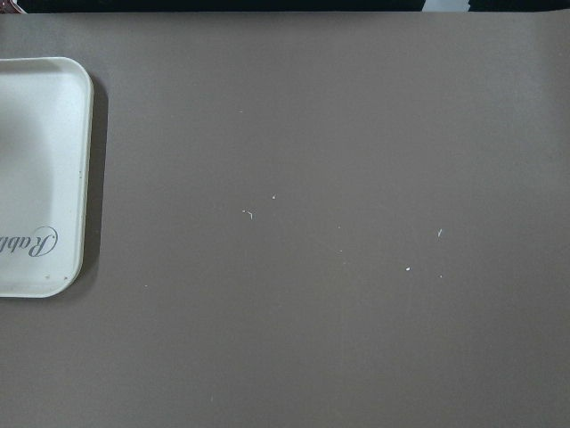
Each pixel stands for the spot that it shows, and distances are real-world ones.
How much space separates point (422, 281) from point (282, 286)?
4.74 inches

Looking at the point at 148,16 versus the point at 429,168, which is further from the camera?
the point at 148,16

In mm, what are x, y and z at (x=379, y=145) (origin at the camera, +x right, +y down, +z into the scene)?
(85, -63, 372)

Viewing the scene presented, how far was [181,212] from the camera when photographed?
14.86 inches

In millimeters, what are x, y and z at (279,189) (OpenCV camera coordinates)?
(-6, -24, 374)

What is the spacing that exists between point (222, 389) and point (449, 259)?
224 mm

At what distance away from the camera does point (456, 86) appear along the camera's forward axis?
37.4 centimetres

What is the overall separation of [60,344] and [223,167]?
216mm

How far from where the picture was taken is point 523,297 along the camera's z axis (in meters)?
0.349

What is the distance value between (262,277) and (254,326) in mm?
43

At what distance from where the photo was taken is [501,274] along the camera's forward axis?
1.156 feet

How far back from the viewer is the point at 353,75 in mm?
382

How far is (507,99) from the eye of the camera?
0.370 meters

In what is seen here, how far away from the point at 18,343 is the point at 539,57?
0.537 metres

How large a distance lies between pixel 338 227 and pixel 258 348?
0.126 m

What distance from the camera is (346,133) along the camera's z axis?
376 mm

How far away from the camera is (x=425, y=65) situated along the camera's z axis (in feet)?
1.242

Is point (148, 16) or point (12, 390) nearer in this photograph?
point (12, 390)

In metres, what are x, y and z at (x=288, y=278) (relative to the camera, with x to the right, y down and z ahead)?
(0.002, 0.055, 0.364)

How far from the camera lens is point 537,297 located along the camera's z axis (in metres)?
0.348
